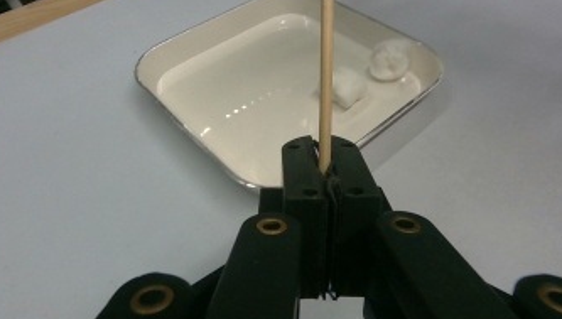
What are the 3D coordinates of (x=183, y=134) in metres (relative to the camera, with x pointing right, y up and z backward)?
(-0.058, 0.015, -0.219)

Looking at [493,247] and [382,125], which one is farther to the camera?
[382,125]

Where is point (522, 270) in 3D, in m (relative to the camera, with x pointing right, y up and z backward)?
(0.104, -0.048, -0.157)

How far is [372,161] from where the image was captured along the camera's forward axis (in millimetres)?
198

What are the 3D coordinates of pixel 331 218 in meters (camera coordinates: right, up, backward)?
(0.011, -0.013, -0.081)

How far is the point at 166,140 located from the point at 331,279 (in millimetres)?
159

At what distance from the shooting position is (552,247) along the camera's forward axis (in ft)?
0.536

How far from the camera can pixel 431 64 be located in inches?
8.80

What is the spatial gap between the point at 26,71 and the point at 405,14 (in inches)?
11.43

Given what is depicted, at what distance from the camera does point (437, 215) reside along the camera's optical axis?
17.6 cm

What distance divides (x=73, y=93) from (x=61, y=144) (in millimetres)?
46

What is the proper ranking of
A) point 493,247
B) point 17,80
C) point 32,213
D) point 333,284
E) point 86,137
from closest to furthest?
point 333,284
point 493,247
point 32,213
point 86,137
point 17,80

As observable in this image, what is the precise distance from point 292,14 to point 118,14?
0.149 m

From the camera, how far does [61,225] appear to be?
0.604 feet

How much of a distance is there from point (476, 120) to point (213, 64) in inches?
6.80

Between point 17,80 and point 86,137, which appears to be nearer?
point 86,137

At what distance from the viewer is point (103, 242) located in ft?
0.580

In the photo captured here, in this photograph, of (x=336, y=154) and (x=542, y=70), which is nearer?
(x=336, y=154)

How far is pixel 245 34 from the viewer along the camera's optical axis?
277mm

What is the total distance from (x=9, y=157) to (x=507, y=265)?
269 millimetres

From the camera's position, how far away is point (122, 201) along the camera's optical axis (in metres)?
0.191

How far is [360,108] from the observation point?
0.221 m

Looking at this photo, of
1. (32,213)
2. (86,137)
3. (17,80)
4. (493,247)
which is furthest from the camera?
(17,80)
